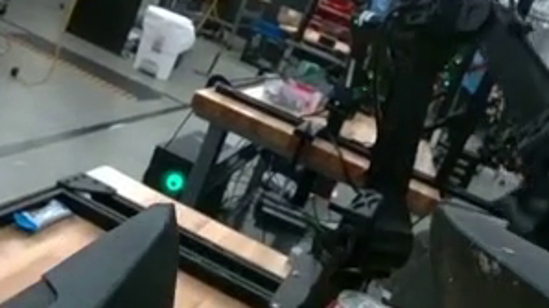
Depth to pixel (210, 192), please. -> 238.0 cm
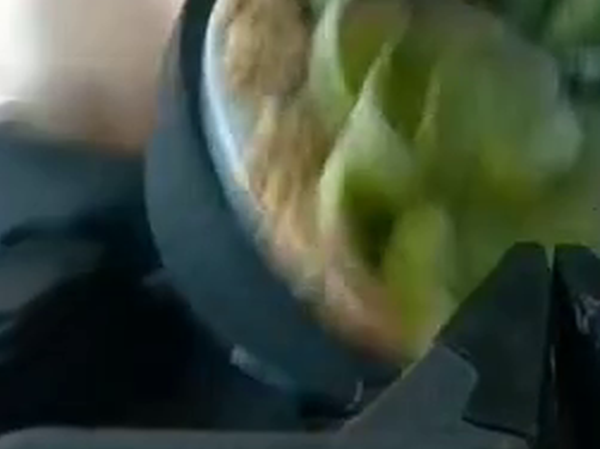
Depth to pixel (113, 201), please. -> 23.9 cm
